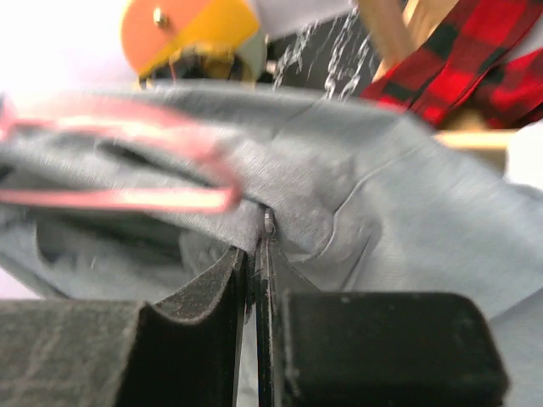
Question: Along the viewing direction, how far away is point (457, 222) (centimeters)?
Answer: Close to 19.3 centimeters.

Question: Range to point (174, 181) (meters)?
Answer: Looks like 0.155 meters.

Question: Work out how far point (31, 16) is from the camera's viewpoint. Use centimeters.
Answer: Its depth is about 59.1 centimeters.

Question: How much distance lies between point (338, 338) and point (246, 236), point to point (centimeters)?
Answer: roughly 10.6 centimeters

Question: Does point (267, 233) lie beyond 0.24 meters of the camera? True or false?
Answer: False

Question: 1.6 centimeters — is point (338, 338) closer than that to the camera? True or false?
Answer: False

